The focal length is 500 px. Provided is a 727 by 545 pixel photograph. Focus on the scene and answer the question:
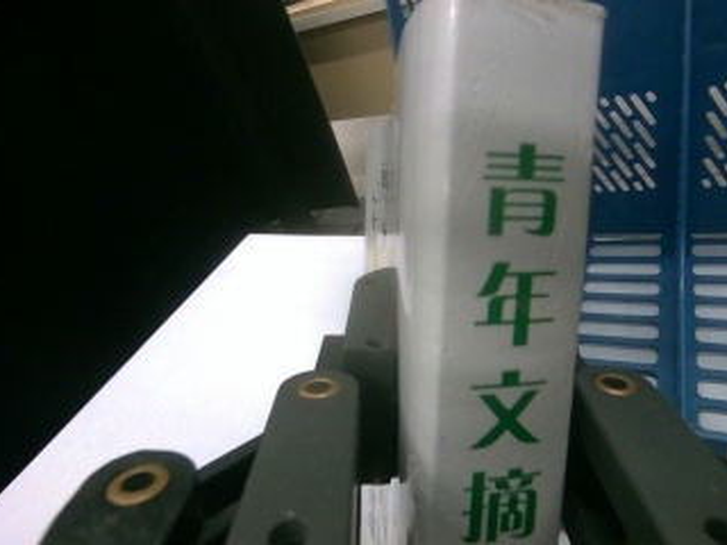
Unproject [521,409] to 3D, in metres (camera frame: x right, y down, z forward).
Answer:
(0.020, 0.018, 0.062)

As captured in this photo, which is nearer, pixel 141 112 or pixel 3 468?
pixel 3 468

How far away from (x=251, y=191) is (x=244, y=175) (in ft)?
0.204

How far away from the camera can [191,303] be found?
628mm

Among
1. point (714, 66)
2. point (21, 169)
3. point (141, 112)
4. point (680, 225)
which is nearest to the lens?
point (680, 225)

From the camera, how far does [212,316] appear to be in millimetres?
589

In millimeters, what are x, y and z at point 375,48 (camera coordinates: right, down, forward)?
(45, -754, 1660)

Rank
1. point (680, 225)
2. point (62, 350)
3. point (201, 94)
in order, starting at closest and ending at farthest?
point (680, 225) → point (62, 350) → point (201, 94)

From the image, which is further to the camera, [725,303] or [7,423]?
[7,423]

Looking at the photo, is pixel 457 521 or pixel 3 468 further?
pixel 3 468

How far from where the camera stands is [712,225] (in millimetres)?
395

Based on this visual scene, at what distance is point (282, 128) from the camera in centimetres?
163.0

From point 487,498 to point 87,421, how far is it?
560mm

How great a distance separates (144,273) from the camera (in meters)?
1.496

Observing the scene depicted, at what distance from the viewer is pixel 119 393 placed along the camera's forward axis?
0.538m

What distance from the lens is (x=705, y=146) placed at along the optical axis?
14.14 inches

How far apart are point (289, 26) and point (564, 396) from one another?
5.015 feet

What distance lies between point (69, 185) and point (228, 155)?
1.711 feet

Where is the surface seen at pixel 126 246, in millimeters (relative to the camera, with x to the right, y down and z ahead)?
(-669, -74, 1439)

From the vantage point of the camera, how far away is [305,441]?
0.061m

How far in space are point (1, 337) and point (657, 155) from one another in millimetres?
1385

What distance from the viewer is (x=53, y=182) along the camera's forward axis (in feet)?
4.146

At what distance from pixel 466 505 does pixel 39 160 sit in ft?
4.733
